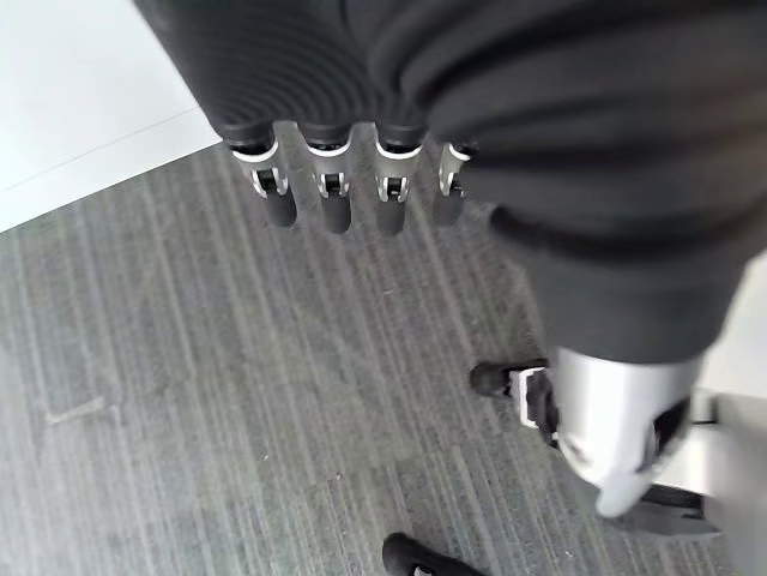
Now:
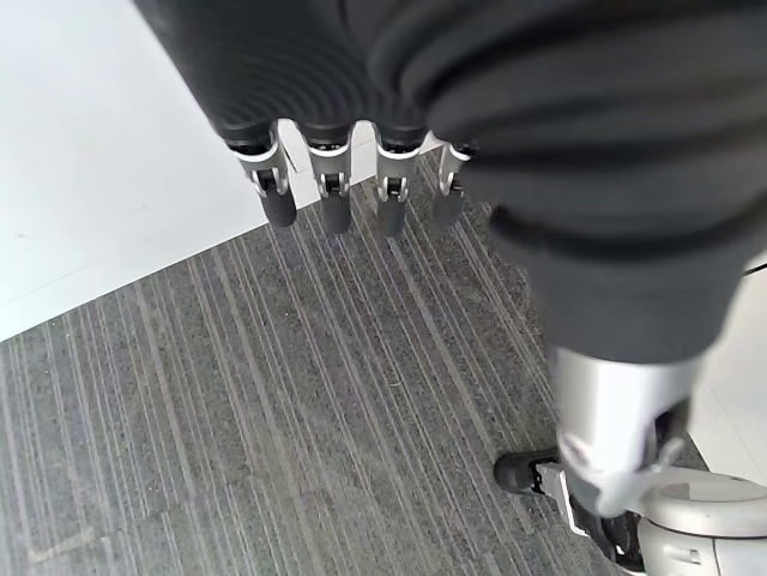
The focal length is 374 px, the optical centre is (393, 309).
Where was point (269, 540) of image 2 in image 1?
[260, 419]
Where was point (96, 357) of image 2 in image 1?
[105, 245]
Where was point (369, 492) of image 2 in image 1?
[354, 386]
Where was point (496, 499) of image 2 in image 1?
[469, 401]
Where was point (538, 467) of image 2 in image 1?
[511, 373]
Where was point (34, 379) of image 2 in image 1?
[48, 262]
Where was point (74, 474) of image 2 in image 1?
[86, 350]
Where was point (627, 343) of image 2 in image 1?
on the gripper
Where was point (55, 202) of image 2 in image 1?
[61, 77]
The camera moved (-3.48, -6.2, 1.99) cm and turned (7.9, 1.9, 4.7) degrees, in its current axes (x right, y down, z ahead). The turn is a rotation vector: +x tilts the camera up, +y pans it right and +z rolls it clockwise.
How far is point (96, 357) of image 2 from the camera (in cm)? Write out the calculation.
Match in image 1: (105, 245)
Lens distortion: small
Without the rotation = (105, 245) rotated by (-7.9, -1.9, -4.7) degrees = (85, 321)
Disparity in y = 321 − 357 = -36 px
Pixels from centre = 321 − 309 = 12 px
Depth = (focal length × move down − pixels from centre × move ahead) ÷ disparity = (374 × (-6.2) − 12 × 1.99) ÷ (-36) = (-2318.8 − 23.88) ÷ (-36) = -2342.68 ÷ (-36) = 65.1 cm
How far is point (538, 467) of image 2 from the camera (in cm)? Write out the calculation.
Match in image 1: (511, 373)
Lens distortion: small
Without the rotation = (511, 373) rotated by (-7.9, -1.9, -4.7) degrees = (508, 417)
Disparity in y = 417 − 467 = -50 px
Pixels from centre = 417 − 309 = 108 px
Depth = (focal length × move down − pixels from centre × move ahead) ÷ disparity = (374 × (-6.2) − 108 × 1.99) ÷ (-50) = (-2318.8 − 214.92) ÷ (-50) = -2533.72 ÷ (-50) = 50.7 cm
